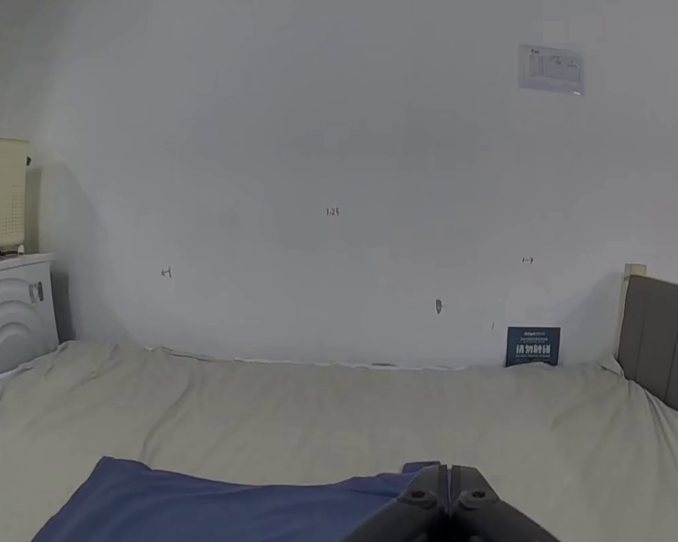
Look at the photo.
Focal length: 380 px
**Question:** Give me the range from the camera to the spot at (643, 524). (Unit: millimetres) Just the number.
**Answer:** 322

**Question:** Need depth of the spot at (587, 349) from the camera. (Unit: millimetres) Just the number.
**Answer:** 1043

**Question:** In this picture, how far from the camera is the spot at (151, 76) in millimetres? Just the number.
**Answer:** 1325

**Question:** For the spot at (140, 343) and the spot at (509, 257), whose distance to the camera is larger?
**Answer:** spot at (140, 343)

**Question:** distance the spot at (434, 344) and the spot at (180, 399)
(Unit: millimetres) Just the number.
**Answer:** 759

**Question:** The spot at (434, 344) — depth in millimetres? Just the number.
**Answer:** 1163

